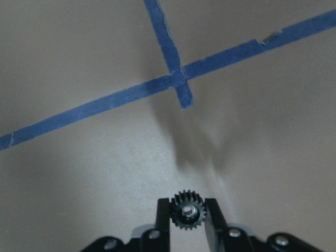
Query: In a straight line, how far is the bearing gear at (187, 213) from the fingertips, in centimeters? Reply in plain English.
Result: Measured at the fingertips, my distance to the bearing gear at (187, 213) is 0.7 centimeters.
